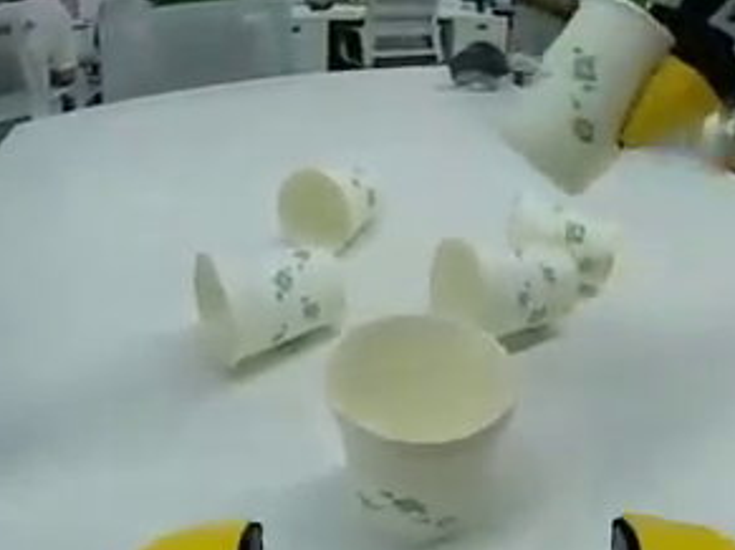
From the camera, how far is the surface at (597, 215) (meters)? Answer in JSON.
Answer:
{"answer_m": 0.531}
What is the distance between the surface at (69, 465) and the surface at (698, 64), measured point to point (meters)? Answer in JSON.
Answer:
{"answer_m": 0.380}
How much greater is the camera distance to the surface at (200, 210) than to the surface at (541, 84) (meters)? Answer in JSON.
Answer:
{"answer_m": 0.313}
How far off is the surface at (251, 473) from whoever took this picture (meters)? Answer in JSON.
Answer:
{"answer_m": 0.268}
